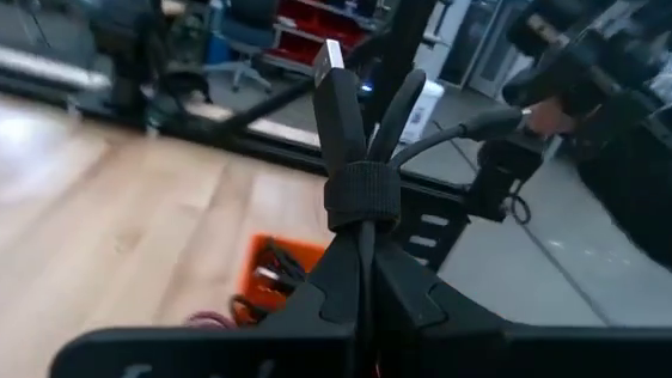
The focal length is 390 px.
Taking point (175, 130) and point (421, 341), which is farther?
point (175, 130)

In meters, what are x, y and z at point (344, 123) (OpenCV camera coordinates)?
(0.003, -0.020, 0.119)

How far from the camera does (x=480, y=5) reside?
15.502 ft

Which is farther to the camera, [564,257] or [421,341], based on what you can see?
[564,257]

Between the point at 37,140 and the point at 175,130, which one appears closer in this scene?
the point at 37,140

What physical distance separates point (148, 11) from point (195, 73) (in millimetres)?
197

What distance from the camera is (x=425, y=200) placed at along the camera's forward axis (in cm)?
64.4

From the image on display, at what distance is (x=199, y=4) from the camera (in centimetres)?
382.2

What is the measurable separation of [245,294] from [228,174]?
12.02 inches

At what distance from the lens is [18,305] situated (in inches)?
10.70

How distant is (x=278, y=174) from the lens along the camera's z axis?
0.589 metres

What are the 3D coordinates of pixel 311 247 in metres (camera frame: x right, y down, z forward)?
(-0.021, 0.049, 0.326)

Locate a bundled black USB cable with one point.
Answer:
(359, 194)

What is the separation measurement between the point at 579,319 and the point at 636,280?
99.1 centimetres

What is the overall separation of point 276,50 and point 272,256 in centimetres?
420.4

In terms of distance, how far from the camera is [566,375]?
1.46 inches

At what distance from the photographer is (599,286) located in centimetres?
228.0

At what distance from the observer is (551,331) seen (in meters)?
0.036
